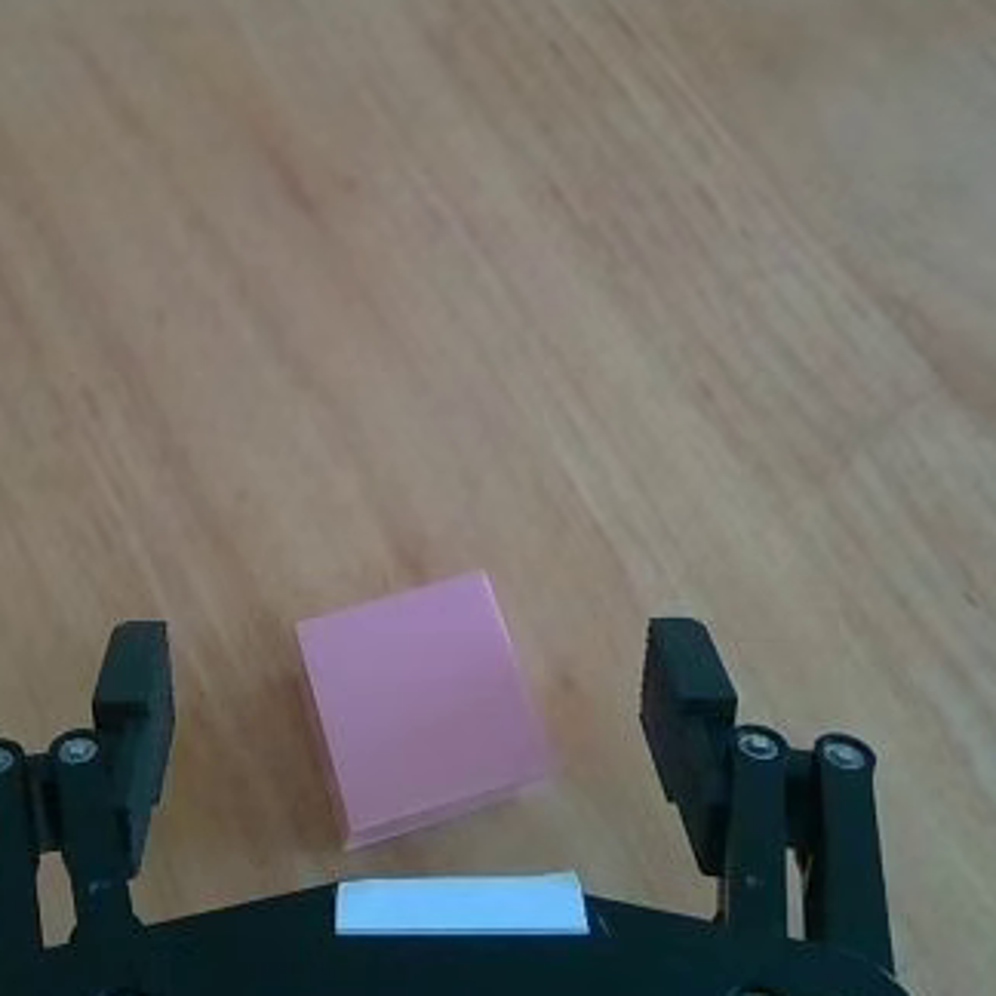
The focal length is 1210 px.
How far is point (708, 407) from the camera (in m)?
0.228
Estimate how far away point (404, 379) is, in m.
0.229
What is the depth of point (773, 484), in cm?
22.1
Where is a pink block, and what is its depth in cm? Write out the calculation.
Position in the image: (431, 730)
Opposite edges: (391, 598), (454, 817)
Apparent size = sqrt((454 - 391)**2 + (817 - 598)**2) = 228 px
Physical size ~ 3.1 cm
Depth = focal length * physical size / apparent size = 1210 * 3.1 / 228 = 16.5 cm
